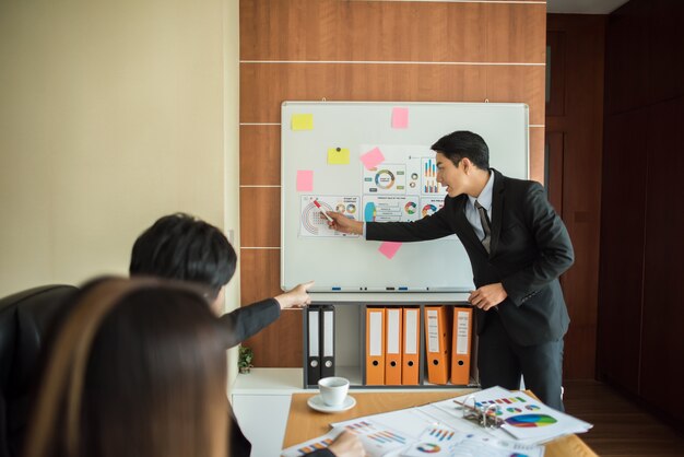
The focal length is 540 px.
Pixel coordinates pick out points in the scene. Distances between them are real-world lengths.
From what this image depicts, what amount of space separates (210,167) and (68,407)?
6.79ft

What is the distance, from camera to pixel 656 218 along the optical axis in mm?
3514

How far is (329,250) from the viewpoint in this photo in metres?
2.88

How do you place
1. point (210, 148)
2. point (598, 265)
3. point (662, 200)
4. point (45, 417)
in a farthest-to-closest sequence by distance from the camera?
point (598, 265) > point (662, 200) > point (210, 148) > point (45, 417)

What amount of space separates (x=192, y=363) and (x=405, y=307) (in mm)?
2147

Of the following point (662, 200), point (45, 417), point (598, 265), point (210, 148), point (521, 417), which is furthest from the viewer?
point (598, 265)

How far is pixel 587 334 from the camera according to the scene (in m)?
4.18

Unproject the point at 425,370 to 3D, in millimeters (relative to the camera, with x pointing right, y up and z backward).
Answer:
(430, -728, -2803)

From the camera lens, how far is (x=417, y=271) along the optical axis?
9.50ft

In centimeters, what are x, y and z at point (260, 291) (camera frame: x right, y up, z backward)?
(-44, -34, -295)

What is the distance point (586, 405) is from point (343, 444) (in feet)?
10.5

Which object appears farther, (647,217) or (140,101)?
(647,217)

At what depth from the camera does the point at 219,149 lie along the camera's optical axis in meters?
2.53

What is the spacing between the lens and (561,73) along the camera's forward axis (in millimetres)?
4051

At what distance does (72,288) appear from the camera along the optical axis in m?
1.51

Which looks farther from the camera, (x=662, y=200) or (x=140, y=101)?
(x=662, y=200)

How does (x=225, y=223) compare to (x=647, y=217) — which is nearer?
(x=225, y=223)

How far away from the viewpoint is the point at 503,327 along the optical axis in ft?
7.73

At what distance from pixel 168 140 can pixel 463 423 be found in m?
1.85

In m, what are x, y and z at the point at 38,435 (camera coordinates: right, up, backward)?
(-0.31, -0.21, -0.55)

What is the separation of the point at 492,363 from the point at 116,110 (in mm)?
2066

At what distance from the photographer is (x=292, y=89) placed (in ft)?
9.54

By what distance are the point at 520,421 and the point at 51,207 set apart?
2.30m
